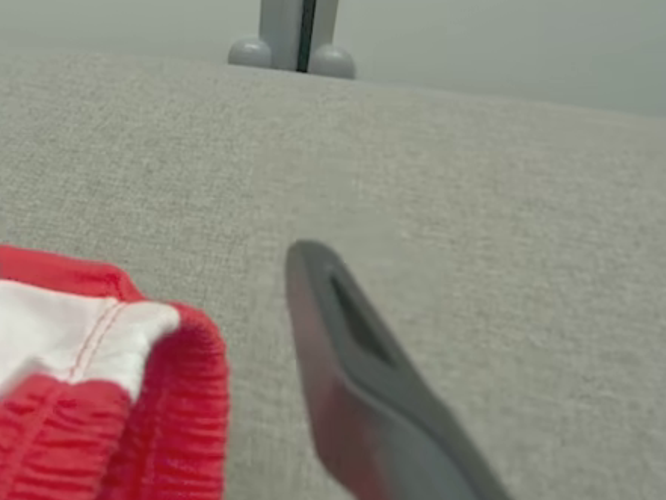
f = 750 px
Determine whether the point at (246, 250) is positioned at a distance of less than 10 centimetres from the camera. nope
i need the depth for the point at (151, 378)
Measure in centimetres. The point at (151, 378) sits about 13.9 centimetres away.
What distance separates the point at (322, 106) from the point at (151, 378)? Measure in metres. Roughly 0.214 metres.
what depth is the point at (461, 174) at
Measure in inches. Its depth is about 11.7 inches.
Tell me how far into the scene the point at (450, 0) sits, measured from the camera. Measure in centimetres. The camera is 60.9 centimetres from the point at (450, 0).
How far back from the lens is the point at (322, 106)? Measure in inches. About 13.1 inches.
